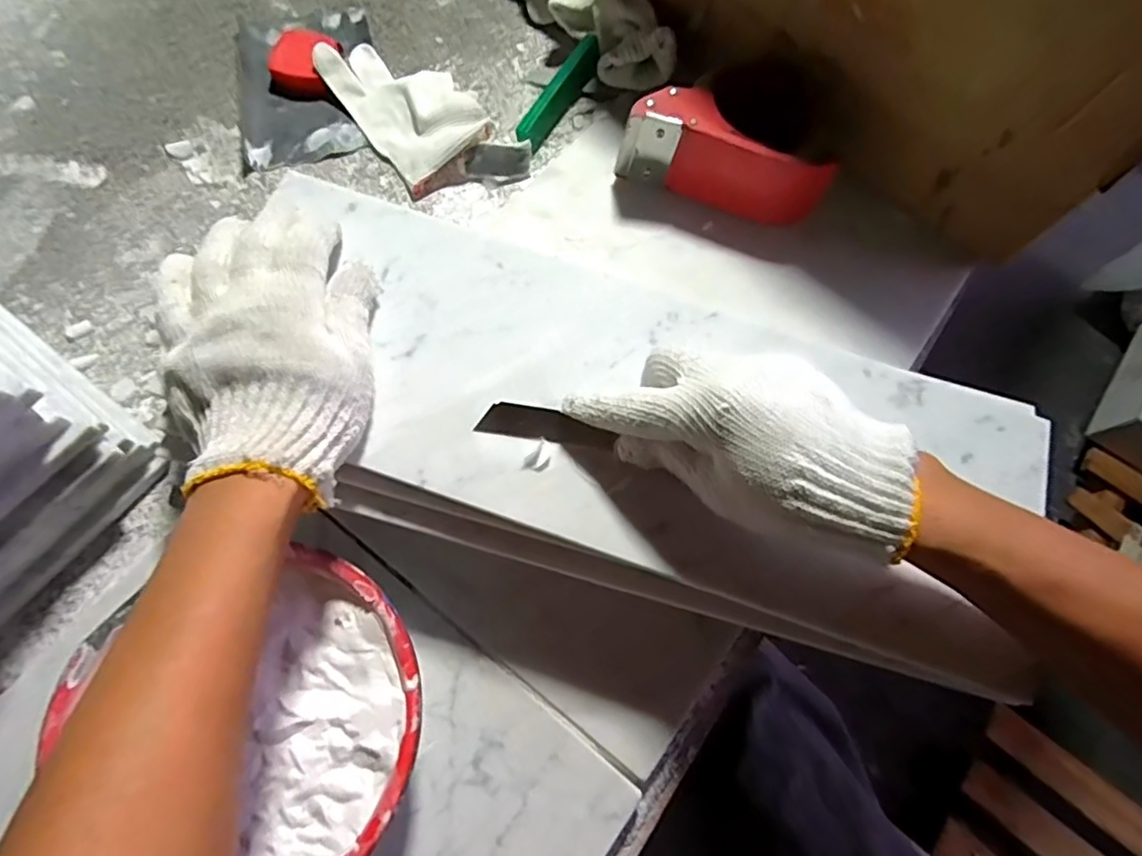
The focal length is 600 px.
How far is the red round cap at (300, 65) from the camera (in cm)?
48.7
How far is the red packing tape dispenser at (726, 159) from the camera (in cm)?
44.3
